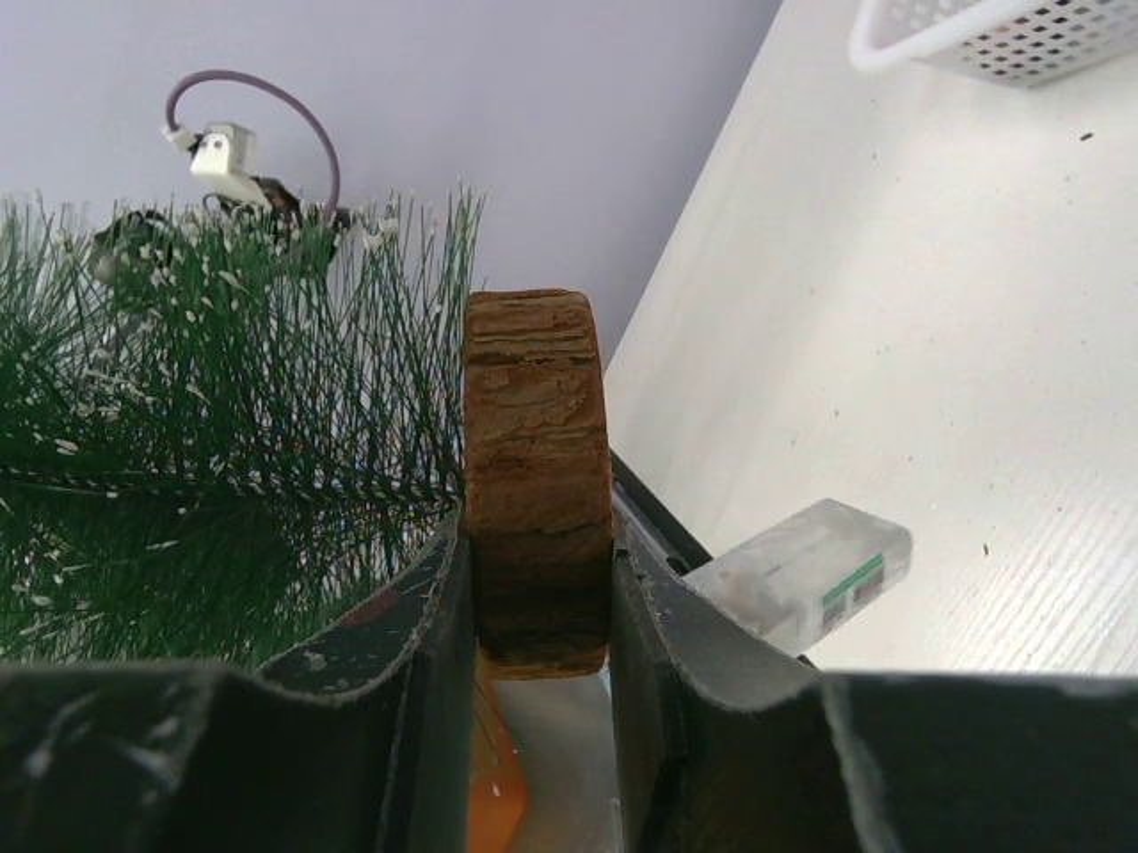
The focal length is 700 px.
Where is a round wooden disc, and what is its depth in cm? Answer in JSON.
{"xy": [539, 471], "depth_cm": 12.5}
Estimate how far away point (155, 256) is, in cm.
15.6
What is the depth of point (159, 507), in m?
0.162
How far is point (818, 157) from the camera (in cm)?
59.7
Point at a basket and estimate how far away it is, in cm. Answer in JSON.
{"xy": [1014, 43], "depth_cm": 37.2}
